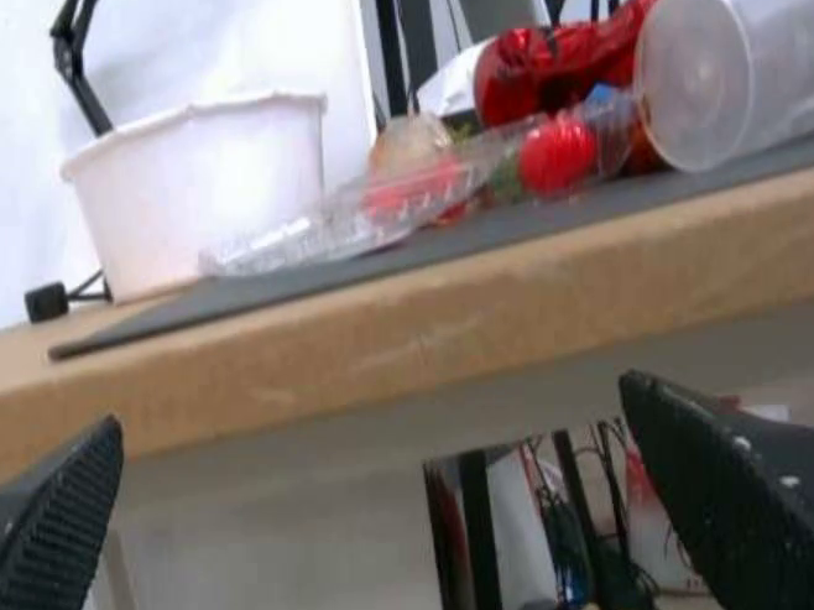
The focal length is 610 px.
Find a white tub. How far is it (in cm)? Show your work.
Position in the image: (175, 183)
Edge pixels: (90, 232), (320, 134)
Apparent span = sqrt((320 - 90)**2 + (232 - 134)**2) = 250 px
Physical span ~ 19.2 cm
Distance = focal length * physical span / apparent span = 610 * 19.2 / 250 = 46.8 cm
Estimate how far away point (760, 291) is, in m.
0.152
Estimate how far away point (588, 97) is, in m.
0.338
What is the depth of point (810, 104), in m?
0.231
